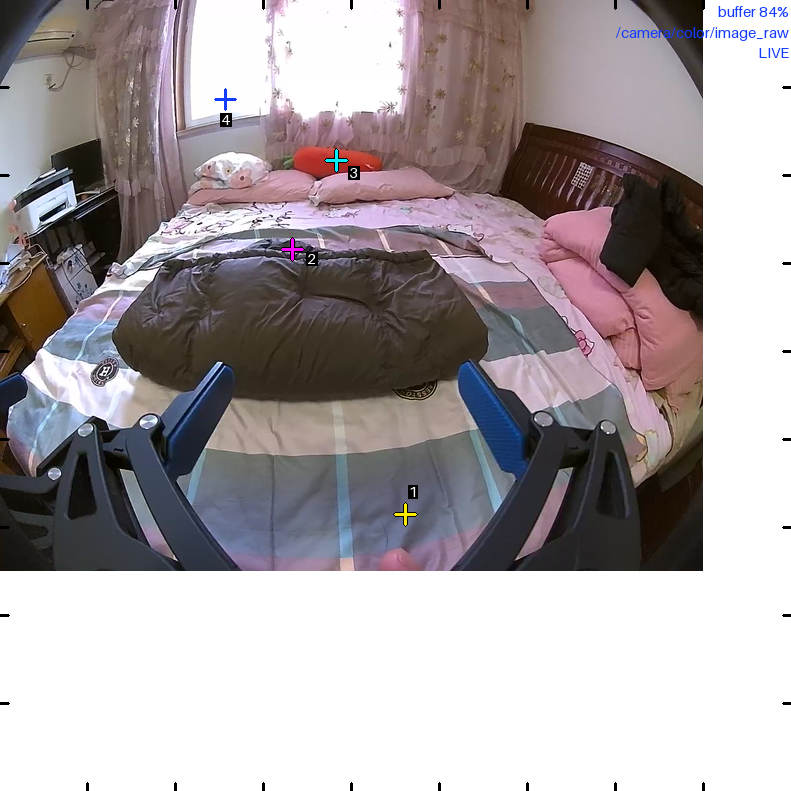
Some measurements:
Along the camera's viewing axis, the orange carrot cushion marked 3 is 1.4m out.
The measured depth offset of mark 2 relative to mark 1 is 0.3m.
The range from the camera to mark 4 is 1.3m.
